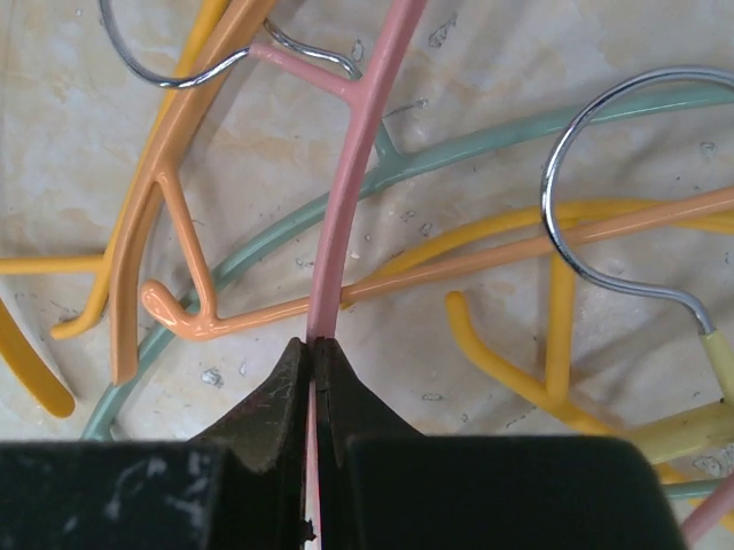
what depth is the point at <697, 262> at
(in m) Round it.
About 0.15 m.

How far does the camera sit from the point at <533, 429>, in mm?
About 168 mm.

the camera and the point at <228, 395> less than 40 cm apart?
Yes.

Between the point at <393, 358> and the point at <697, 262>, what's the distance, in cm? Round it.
About 9 cm.

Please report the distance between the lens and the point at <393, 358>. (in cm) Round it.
About 17 cm.

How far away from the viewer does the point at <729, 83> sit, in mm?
About 131 mm.

